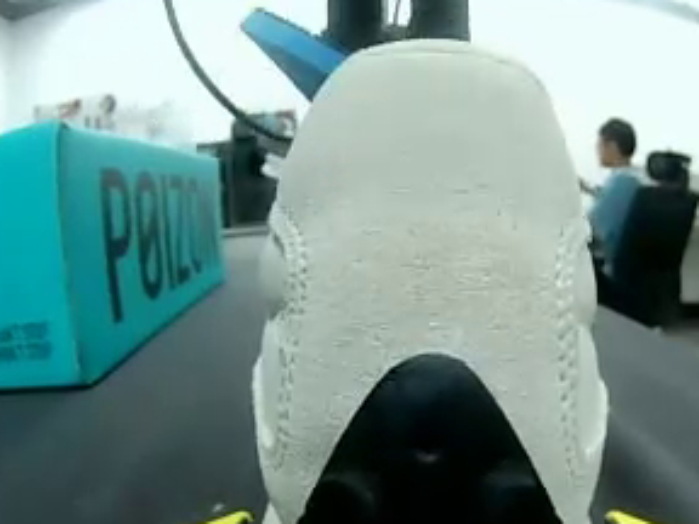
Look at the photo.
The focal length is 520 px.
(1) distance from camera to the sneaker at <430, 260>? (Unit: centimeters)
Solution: 10
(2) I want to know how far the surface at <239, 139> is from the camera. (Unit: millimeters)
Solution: 2723
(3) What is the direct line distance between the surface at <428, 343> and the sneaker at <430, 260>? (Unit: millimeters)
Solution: 16
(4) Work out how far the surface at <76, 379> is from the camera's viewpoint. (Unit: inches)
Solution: 11
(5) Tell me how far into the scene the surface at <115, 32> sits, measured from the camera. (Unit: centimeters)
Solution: 306
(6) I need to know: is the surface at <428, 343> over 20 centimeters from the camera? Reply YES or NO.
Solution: NO
